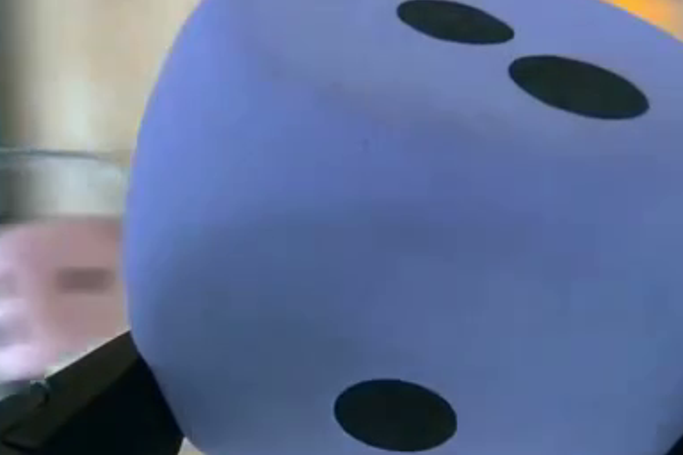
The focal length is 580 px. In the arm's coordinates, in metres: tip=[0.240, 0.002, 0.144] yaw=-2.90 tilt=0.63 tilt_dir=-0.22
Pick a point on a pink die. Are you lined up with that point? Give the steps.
Pink die: at (29, 295)
Where the gripper would land if lowered straight down: (400, 337)
Offset right in the image ≈ -0.249 m
Offset up in the image ≈ -0.026 m (as if seen from straight overhead; perspective puts the point's pixel above the landing spot)
Image right, in the arm's axes = (cos(yaw), sin(yaw)) = (cos(-2.90), sin(-2.90)) = (-0.971, -0.239)
Image up, in the arm's axes = (-sin(yaw), cos(yaw)) = (0.239, -0.971)
Move = offset right × image right + offset up × image up = -0.249 × (-0.971, -0.239) + (-0.026) × (0.239, -0.971) = (0.236, 0.085) m
Goal = tip + move = (0.240, 0.002) + (0.236, 0.085) = (0.476, 0.087) m
Length of the move = √(0.236² + 0.085²) = 0.251 m
Lined up (within 0.02 m)? 0.251 ≥ 0.02, so no
